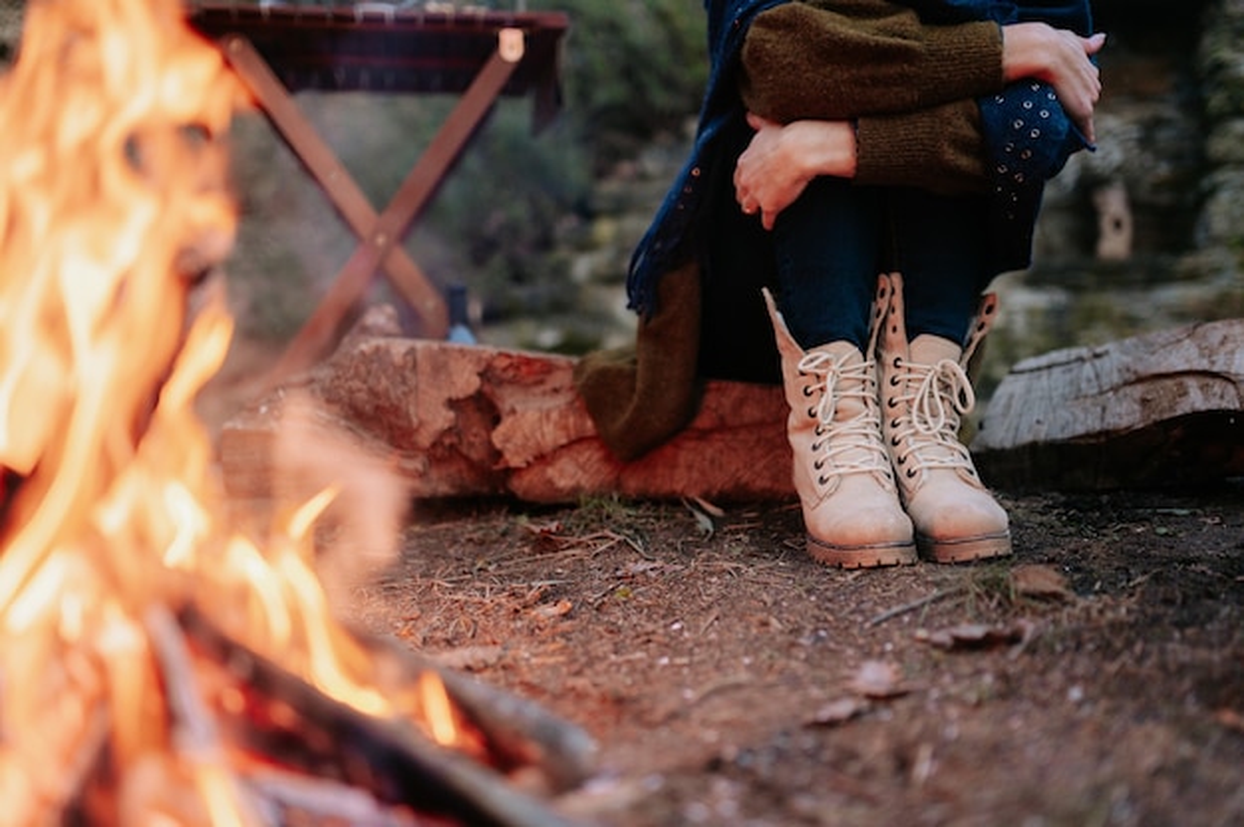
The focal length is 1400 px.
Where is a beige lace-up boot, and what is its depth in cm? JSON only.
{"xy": [934, 436], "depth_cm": 141.7}
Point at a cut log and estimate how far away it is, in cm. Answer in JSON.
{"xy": [503, 428], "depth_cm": 168.2}
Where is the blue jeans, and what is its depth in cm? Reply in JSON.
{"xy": [875, 247], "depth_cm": 147.0}
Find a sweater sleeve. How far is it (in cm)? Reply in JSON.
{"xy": [925, 150], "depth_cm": 136.6}
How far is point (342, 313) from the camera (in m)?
2.231
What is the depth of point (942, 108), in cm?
136.9
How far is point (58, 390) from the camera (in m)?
1.261
